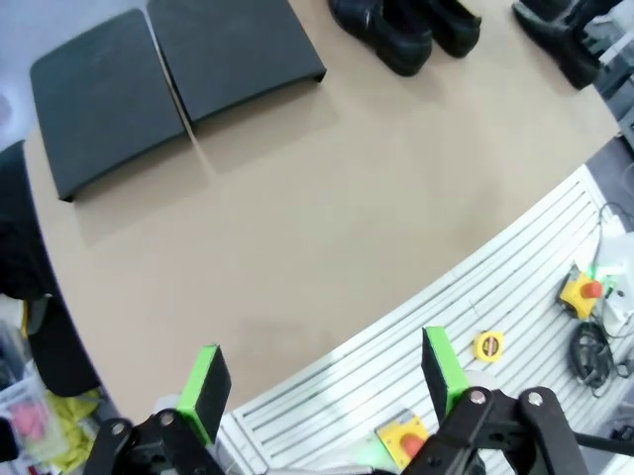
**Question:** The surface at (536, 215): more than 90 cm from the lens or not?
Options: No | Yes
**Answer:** No

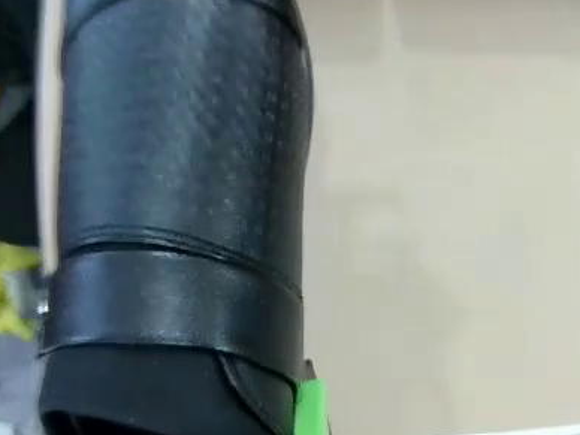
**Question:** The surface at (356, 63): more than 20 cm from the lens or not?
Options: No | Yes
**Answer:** Yes

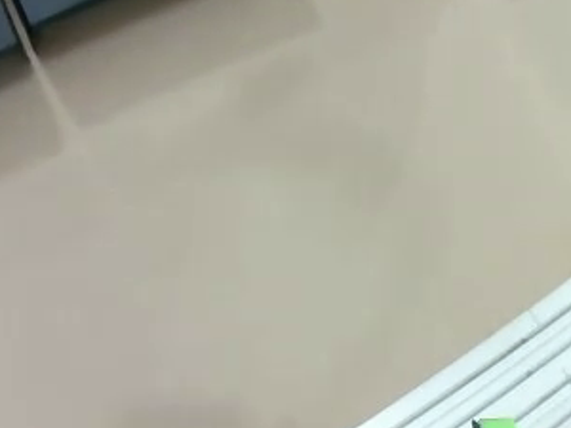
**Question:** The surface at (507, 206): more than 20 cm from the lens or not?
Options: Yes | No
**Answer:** Yes

